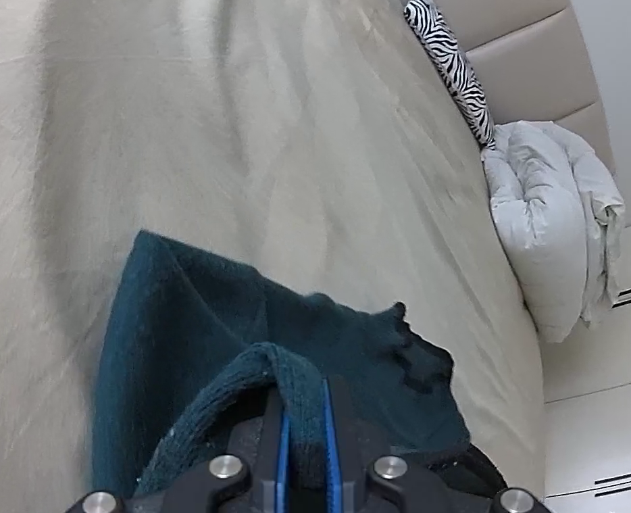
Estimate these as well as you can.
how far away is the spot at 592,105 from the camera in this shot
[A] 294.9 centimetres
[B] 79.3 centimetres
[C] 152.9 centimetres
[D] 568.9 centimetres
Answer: C
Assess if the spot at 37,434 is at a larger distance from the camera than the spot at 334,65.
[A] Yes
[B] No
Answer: B
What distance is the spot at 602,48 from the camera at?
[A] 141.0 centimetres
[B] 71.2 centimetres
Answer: A
